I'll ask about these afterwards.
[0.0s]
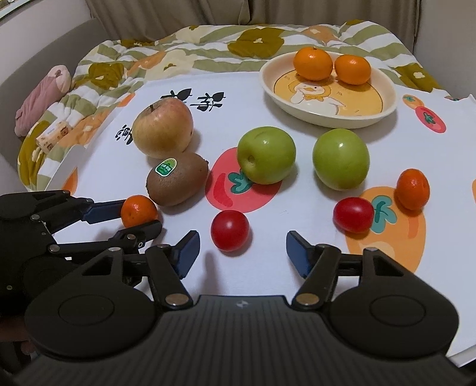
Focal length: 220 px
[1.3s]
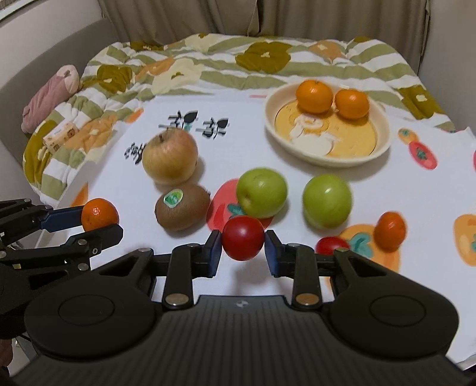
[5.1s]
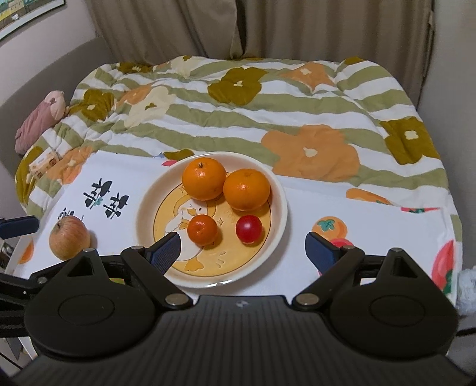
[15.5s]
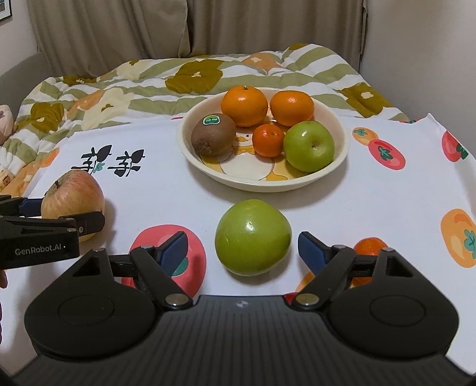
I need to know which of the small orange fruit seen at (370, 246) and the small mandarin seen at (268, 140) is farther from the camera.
The small mandarin.

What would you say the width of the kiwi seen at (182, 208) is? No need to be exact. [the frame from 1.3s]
4 cm.

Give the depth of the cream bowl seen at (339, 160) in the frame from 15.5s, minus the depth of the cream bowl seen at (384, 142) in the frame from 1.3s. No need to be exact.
-6 cm.

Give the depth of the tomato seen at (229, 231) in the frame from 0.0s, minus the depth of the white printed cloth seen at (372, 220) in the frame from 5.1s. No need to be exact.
-9 cm.

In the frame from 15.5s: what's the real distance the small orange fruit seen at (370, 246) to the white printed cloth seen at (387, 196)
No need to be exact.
10 cm.

